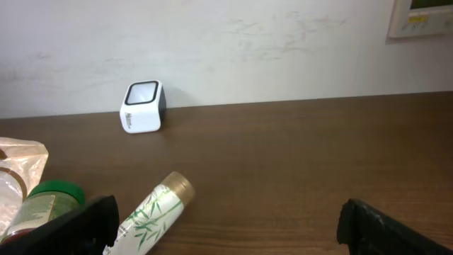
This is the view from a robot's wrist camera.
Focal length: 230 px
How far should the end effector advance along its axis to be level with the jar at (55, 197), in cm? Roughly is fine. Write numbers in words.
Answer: fifteen centimetres
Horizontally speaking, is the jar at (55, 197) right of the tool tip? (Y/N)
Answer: N
